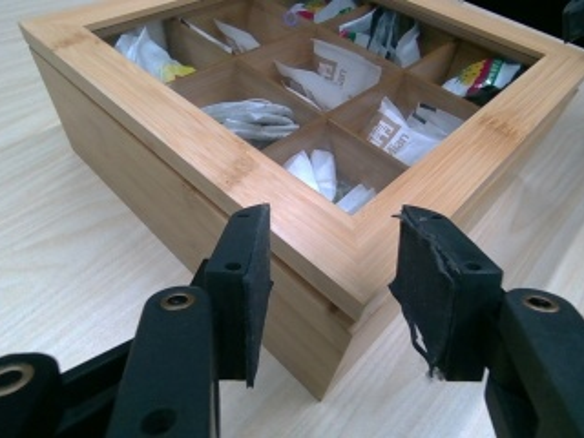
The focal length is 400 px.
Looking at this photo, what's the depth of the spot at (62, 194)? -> Depth: 250 mm.
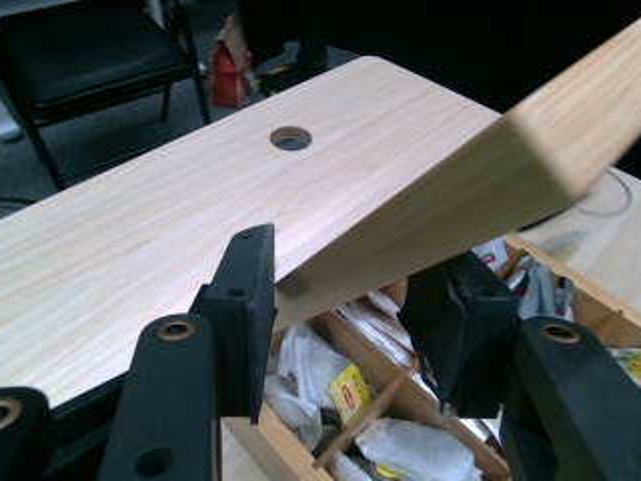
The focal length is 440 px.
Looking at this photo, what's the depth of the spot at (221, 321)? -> Depth: 75 mm.
